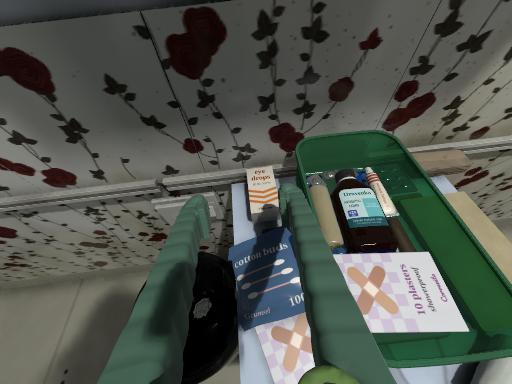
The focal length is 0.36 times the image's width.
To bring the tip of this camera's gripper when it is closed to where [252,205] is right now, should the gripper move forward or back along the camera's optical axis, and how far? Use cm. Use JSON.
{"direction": "forward", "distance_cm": 6.5}

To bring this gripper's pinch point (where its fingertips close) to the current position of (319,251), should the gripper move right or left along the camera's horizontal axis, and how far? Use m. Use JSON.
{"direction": "right", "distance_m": 0.048}

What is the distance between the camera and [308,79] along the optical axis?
0.241 metres

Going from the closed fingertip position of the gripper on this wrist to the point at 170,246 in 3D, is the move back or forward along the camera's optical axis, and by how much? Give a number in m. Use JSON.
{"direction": "back", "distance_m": 0.099}

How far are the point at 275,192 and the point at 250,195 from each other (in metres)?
0.039

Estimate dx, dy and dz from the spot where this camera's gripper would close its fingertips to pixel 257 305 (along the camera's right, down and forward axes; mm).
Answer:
(15, 119, 7)

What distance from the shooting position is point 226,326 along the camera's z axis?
0.577 meters

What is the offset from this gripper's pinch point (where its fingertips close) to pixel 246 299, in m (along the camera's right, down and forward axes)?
(0.002, 0.115, 0.013)

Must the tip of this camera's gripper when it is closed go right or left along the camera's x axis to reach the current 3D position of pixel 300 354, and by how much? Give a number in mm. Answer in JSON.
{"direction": "right", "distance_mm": 61}

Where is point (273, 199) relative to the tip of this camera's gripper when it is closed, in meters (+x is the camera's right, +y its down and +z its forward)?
(0.040, -0.006, 0.068)

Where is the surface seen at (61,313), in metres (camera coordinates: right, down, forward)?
(-0.673, 0.421, 0.693)

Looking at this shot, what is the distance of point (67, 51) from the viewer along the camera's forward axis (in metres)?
0.195

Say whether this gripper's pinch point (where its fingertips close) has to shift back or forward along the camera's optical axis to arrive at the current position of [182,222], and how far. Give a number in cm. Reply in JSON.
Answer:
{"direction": "back", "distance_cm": 6.1}

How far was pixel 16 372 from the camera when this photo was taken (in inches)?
23.89

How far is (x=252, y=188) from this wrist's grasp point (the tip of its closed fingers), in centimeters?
8.6

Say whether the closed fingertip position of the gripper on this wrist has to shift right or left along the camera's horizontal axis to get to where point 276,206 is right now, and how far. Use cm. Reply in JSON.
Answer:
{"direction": "right", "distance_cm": 4.4}

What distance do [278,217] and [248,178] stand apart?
0.261ft

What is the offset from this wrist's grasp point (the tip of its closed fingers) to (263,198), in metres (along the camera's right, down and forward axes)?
(0.025, -0.007, 0.071)

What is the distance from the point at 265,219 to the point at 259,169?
0.281ft

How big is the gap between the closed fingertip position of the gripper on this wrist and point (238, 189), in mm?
124
